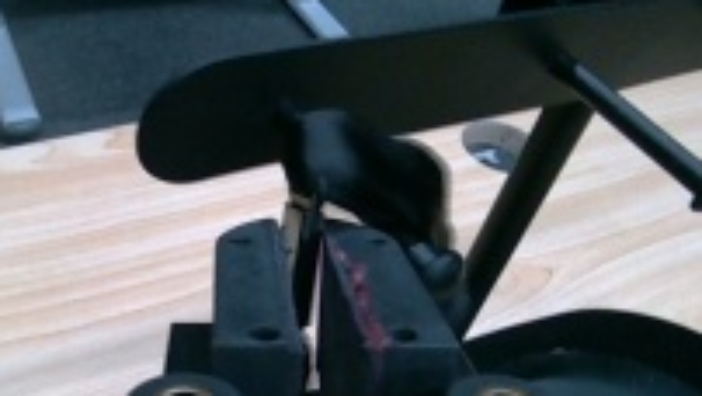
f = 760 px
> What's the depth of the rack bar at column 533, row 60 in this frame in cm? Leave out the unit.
15.7
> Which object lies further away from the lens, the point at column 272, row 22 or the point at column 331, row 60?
point at column 272, row 22
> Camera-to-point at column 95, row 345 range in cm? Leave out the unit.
29.9
